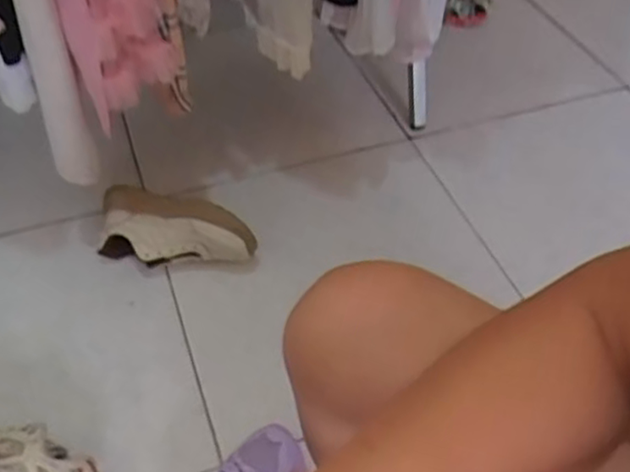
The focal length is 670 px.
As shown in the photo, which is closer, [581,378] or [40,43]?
[581,378]

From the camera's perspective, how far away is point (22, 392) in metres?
0.87

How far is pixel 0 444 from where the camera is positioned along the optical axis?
2.486 feet

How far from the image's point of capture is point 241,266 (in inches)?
40.15

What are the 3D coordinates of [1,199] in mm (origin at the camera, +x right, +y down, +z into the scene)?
(-508, -60, 1088)

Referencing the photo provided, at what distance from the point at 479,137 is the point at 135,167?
0.64m

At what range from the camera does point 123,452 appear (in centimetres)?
82.4

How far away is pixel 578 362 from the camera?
31.6 centimetres

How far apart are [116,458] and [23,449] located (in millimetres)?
113

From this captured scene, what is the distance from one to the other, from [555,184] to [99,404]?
2.761ft

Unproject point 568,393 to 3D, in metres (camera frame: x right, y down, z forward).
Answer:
(0.119, 0.074, 0.314)

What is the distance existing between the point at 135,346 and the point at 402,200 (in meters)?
0.50

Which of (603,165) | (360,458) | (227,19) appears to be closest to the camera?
(360,458)

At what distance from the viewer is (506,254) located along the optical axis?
42.23 inches

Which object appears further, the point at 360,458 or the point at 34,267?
the point at 34,267

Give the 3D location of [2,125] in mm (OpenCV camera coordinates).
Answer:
(-549, -195, 1182)

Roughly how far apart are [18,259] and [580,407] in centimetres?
92.7

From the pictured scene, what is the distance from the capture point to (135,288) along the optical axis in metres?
1.00

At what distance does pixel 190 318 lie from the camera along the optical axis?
961mm

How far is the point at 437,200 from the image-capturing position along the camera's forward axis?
1.15 meters

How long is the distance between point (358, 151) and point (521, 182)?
0.977ft

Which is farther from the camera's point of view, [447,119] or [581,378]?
[447,119]

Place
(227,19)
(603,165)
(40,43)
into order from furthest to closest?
(603,165)
(227,19)
(40,43)
